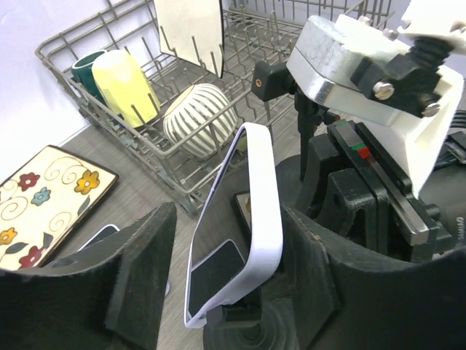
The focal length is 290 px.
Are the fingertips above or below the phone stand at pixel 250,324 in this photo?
above

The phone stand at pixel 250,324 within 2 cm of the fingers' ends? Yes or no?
no

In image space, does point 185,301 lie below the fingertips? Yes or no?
yes

